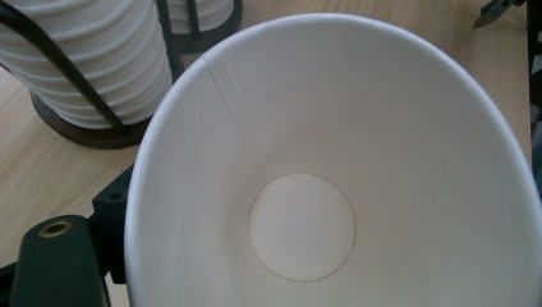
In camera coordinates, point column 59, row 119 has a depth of 19.0 cm.
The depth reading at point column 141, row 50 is 15.5 cm.
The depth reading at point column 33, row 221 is 17.6 cm.
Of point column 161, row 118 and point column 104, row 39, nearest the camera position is point column 161, row 118.
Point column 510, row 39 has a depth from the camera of 32.6 cm.
